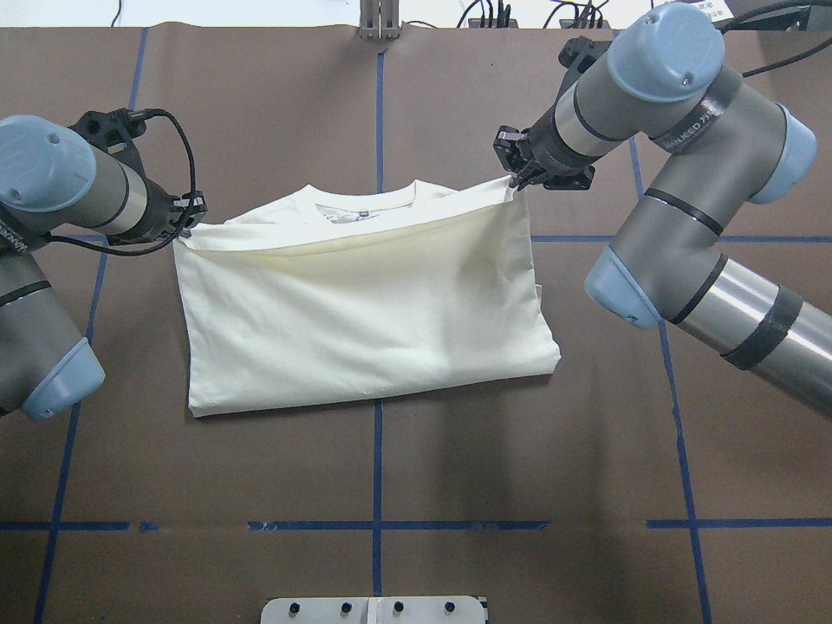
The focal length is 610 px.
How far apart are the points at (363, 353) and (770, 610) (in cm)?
58.6
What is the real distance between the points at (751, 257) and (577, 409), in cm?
35.9
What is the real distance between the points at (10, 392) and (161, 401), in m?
0.291
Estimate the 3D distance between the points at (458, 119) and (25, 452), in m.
0.787
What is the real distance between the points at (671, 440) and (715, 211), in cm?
39.1
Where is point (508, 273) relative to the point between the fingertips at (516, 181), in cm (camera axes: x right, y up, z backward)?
0.1, -11.7, -5.7
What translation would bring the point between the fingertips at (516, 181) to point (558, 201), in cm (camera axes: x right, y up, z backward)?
9.2, -0.2, -13.4
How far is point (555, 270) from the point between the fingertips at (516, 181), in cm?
16.3
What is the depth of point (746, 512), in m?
0.767
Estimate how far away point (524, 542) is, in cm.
75.4
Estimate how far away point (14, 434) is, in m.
0.790
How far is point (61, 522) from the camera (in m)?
0.753
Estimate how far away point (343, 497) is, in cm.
76.8
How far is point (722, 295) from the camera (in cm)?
51.0
